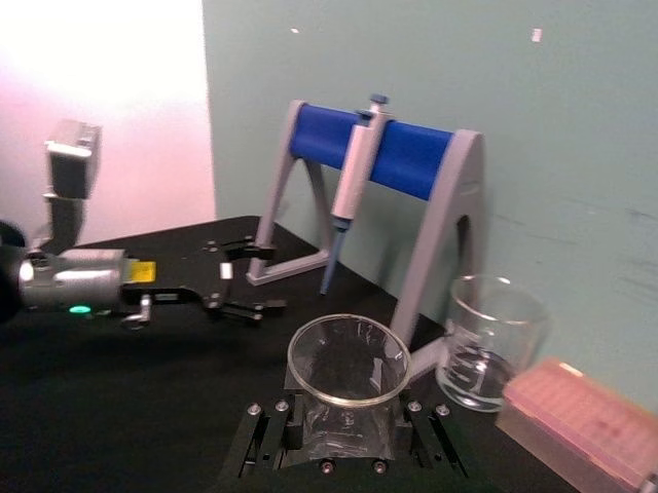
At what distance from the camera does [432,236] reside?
1.266ft

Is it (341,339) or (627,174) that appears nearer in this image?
(341,339)

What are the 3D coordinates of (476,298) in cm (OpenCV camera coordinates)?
(16.6, 5.7, 44.6)

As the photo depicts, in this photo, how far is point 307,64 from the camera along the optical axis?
67.1 cm

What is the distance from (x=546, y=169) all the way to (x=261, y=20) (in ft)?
1.97

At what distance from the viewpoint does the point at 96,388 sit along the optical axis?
1.352 ft

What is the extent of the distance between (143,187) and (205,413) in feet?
2.56

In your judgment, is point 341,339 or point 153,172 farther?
point 153,172

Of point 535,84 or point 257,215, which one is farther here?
point 257,215

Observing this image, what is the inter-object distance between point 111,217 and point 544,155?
0.96 meters

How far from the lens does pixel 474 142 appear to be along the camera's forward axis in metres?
0.36

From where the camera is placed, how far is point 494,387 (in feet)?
1.32

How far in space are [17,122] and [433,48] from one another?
2.748 ft

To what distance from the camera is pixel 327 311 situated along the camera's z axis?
57.0cm

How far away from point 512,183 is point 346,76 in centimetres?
30.3

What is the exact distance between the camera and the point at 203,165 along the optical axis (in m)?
1.09

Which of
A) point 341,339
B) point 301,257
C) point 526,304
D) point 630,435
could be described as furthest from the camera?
point 301,257

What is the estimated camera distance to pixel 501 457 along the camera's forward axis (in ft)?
1.21

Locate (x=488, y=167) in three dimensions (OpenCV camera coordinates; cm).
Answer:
(18.2, -8.9, 45.2)

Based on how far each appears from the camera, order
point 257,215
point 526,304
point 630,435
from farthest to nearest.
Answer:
point 257,215
point 526,304
point 630,435

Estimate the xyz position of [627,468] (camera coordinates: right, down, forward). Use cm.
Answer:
(23.2, 17.2, 31.0)

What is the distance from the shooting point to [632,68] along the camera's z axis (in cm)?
32.8

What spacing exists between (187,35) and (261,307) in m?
0.83
